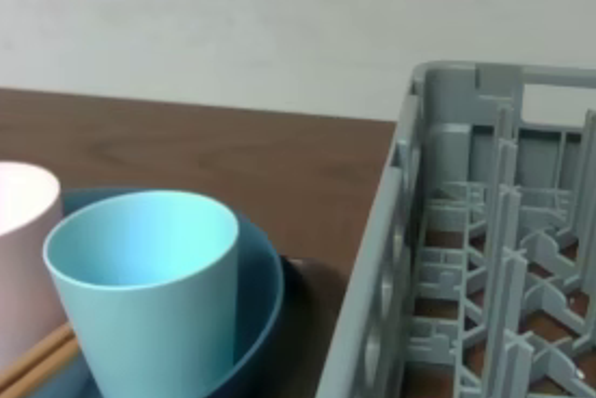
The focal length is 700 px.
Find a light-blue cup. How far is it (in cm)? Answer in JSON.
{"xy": [139, 254], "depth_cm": 31.4}
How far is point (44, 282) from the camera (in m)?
0.31
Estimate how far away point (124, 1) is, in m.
0.60
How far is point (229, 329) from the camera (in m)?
0.30
